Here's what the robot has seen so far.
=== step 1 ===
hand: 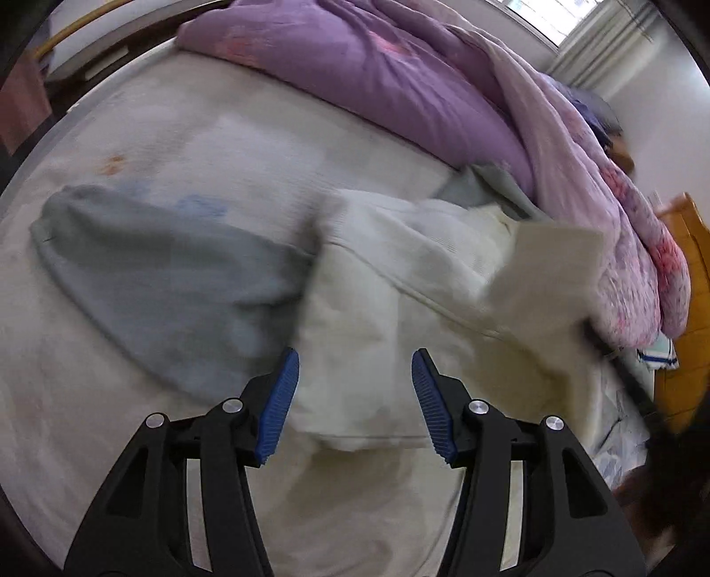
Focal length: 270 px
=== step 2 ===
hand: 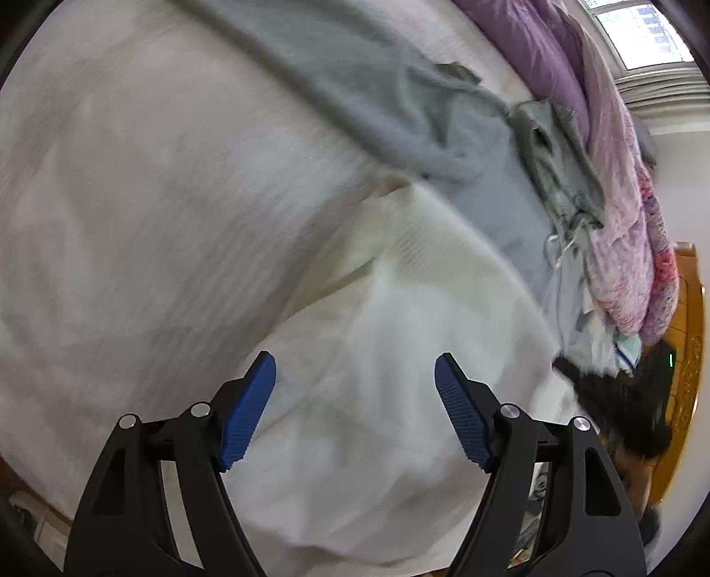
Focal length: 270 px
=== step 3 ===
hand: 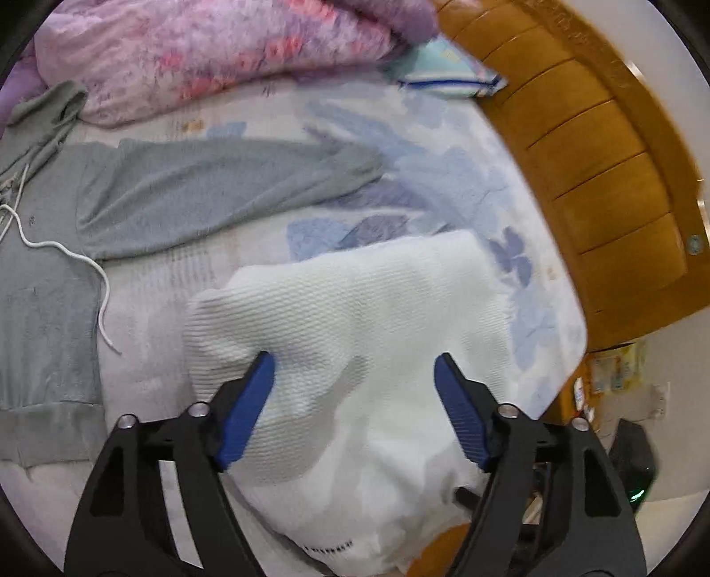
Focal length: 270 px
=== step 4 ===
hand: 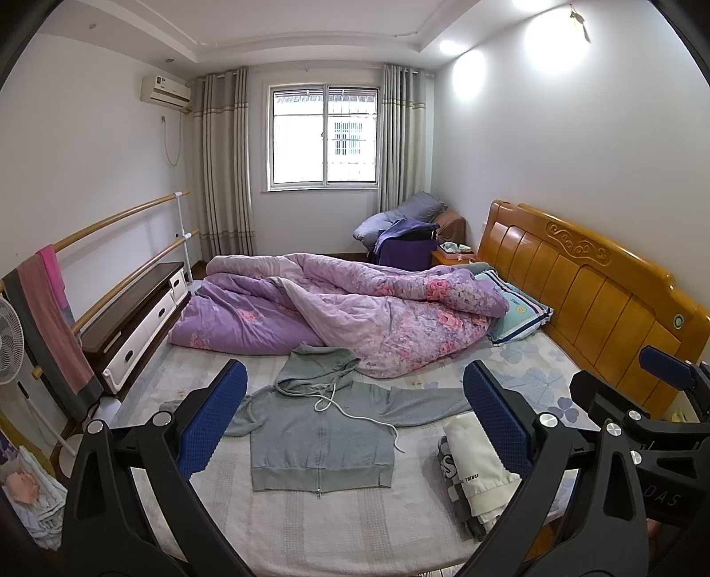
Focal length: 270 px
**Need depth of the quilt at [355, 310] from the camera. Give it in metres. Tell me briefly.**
Roughly 1.215 m from the viewpoint.

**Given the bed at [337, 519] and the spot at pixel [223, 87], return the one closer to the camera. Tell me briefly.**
Closer: the bed at [337, 519]

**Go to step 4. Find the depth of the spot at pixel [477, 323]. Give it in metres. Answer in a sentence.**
I'd estimate 1.147 m.

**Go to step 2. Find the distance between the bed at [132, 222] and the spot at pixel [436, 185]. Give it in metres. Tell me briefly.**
0.211 m

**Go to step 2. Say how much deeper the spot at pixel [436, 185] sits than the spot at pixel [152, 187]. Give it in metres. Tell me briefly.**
0.078 m behind.

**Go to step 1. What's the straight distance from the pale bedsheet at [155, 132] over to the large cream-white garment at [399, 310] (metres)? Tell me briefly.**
0.374 m or so.

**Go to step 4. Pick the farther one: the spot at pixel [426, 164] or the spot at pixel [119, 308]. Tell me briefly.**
The spot at pixel [426, 164].

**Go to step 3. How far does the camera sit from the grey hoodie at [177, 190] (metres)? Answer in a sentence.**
The depth is 0.234 m.

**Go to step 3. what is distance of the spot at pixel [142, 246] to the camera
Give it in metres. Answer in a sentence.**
It's about 0.202 m away.

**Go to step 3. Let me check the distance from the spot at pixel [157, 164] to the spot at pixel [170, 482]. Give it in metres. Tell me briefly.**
Straight line: 0.330 m.

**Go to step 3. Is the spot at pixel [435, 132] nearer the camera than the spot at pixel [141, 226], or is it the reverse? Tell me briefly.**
Should be the spot at pixel [141, 226].

